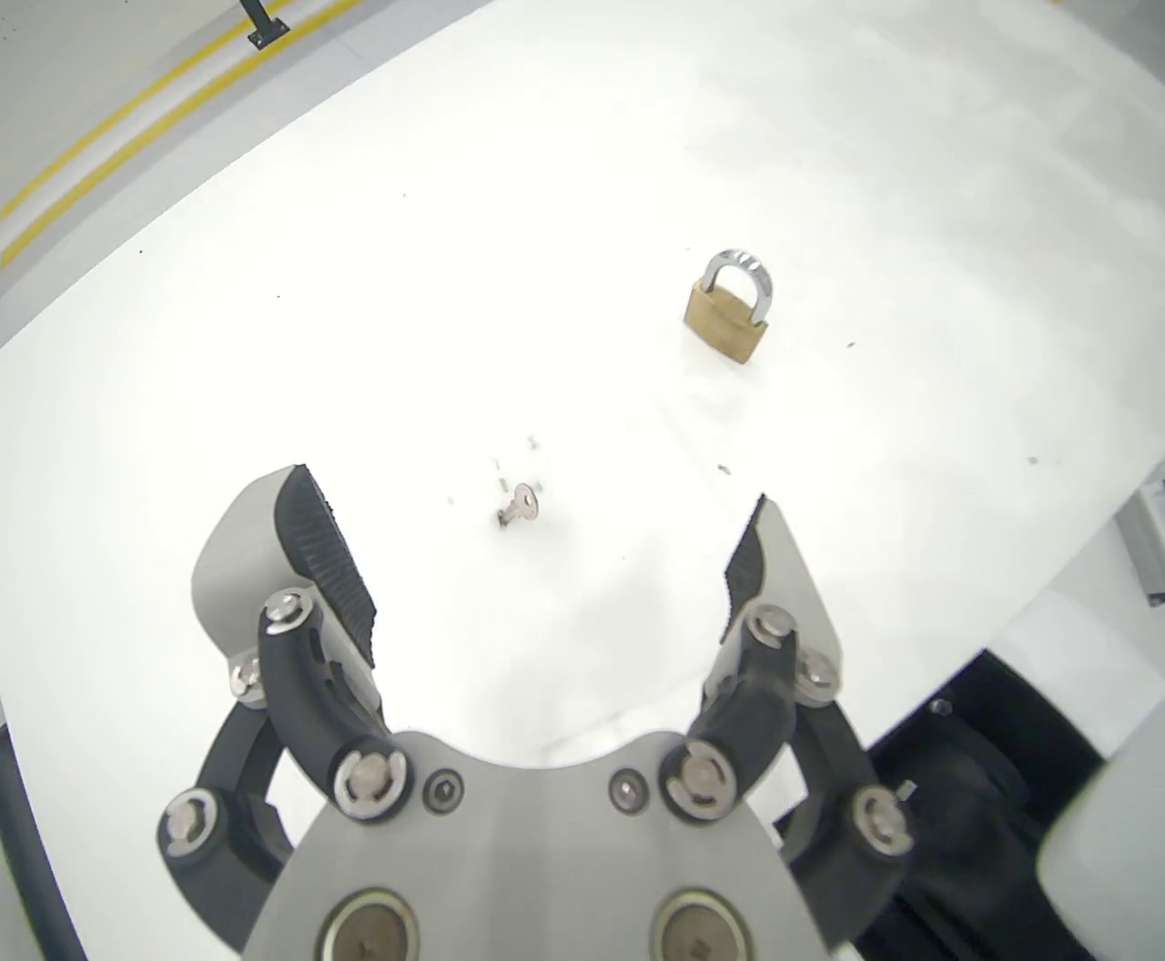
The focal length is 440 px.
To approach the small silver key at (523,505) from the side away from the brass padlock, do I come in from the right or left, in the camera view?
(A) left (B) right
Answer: A
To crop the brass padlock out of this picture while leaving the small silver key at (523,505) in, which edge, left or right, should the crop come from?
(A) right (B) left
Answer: A
